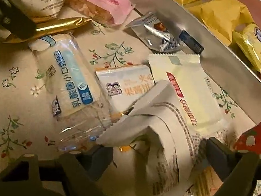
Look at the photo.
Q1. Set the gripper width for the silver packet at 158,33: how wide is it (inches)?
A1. about 1.1 in

